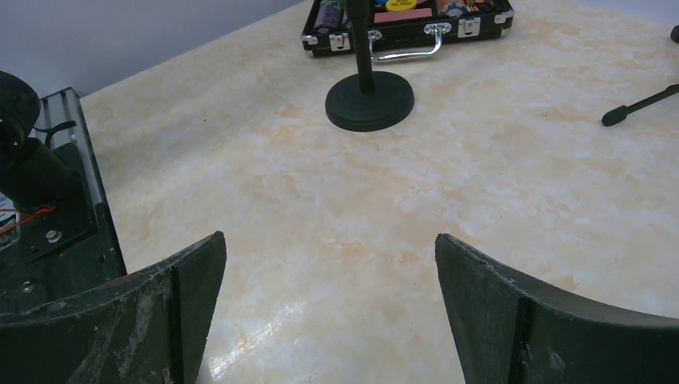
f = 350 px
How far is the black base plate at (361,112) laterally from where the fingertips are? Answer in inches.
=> 1.2 in to the right.
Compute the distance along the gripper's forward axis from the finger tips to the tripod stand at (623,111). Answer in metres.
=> ~0.200 m.
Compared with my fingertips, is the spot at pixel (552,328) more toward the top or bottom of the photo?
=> Bottom.
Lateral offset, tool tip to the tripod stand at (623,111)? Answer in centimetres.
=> 28.5 cm to the right.
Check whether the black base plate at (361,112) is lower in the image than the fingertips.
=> No.
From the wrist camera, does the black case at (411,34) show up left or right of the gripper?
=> Right.
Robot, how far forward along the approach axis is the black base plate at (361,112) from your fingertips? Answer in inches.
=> ~9.9 in.
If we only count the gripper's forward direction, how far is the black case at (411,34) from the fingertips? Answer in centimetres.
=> ~41.0 cm.
